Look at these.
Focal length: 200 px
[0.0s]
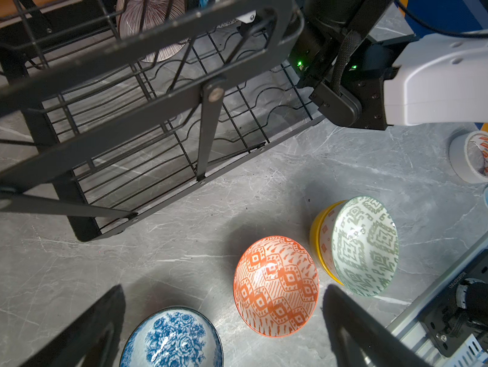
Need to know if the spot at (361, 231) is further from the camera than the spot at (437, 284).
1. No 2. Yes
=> 1. No
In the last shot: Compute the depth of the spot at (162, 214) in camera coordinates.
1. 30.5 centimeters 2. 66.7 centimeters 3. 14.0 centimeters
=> 1. 30.5 centimeters
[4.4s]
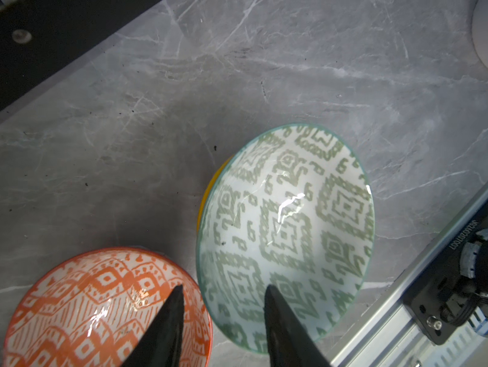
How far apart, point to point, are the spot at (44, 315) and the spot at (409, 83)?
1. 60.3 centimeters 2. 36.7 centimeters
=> 2. 36.7 centimeters
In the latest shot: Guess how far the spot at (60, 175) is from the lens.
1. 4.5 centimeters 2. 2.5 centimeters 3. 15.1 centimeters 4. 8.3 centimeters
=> 3. 15.1 centimeters
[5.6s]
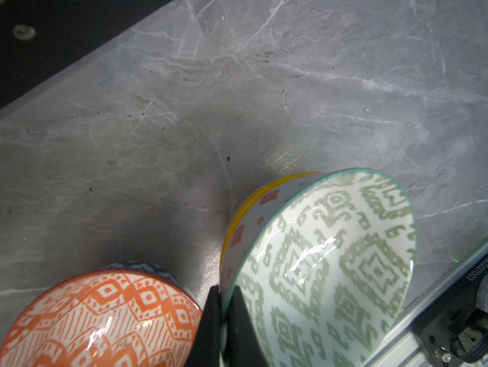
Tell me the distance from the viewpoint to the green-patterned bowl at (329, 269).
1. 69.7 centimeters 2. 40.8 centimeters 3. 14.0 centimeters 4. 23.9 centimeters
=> 3. 14.0 centimeters
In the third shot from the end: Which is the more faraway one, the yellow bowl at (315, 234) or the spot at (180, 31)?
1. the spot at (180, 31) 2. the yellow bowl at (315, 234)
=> 2. the yellow bowl at (315, 234)
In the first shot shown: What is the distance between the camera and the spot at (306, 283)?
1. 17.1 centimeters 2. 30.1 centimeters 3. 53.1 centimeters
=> 2. 30.1 centimeters
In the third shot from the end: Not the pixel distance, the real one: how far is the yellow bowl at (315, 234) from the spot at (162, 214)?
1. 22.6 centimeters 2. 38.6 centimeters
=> 1. 22.6 centimeters
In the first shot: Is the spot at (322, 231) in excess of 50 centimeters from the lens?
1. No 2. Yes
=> 1. No
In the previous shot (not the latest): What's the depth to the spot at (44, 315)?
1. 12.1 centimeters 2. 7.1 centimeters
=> 1. 12.1 centimeters
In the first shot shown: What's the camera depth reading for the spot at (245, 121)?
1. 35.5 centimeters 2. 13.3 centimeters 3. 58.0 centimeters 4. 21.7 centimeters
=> 1. 35.5 centimeters
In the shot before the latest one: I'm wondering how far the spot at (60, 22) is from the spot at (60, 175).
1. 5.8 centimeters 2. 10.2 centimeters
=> 2. 10.2 centimeters
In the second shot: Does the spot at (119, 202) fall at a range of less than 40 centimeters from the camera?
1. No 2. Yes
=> 2. Yes
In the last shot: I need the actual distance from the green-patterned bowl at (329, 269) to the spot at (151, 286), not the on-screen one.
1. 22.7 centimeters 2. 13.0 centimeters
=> 2. 13.0 centimeters
